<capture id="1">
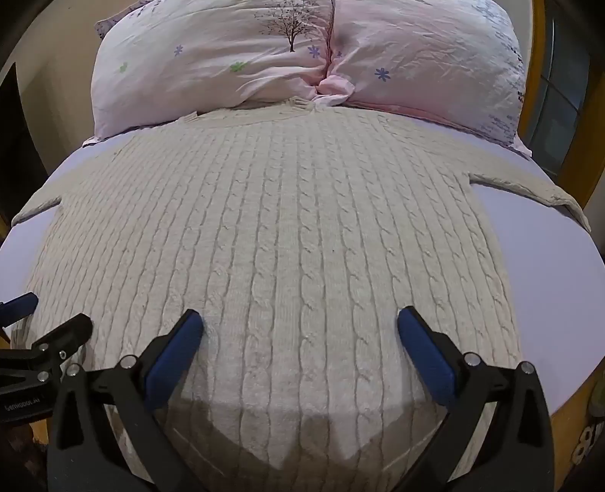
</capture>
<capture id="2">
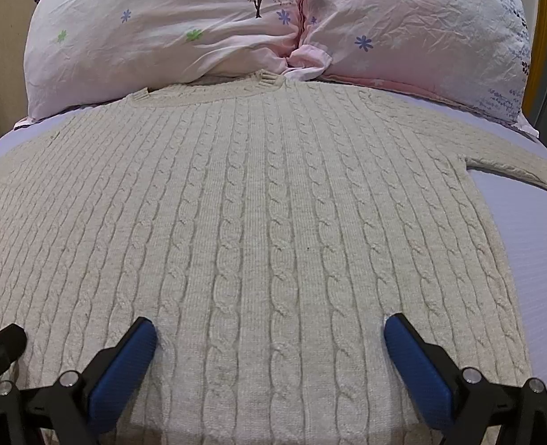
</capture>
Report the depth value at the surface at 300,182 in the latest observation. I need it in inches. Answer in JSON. {"answer_in": 6.3}
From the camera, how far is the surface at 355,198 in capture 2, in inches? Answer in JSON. {"answer_in": 5.9}
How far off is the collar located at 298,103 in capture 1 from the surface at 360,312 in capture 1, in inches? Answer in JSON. {"answer_in": 11.2}
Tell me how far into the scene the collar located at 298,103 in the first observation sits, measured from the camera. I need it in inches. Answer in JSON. {"answer_in": 10.9}
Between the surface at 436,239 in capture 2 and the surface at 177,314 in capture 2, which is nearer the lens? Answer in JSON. {"answer": "surface at 177,314 in capture 2"}
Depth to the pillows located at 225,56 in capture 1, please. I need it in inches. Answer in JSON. {"answer_in": 9.5}
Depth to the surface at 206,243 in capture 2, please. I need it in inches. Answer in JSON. {"answer_in": 5.2}
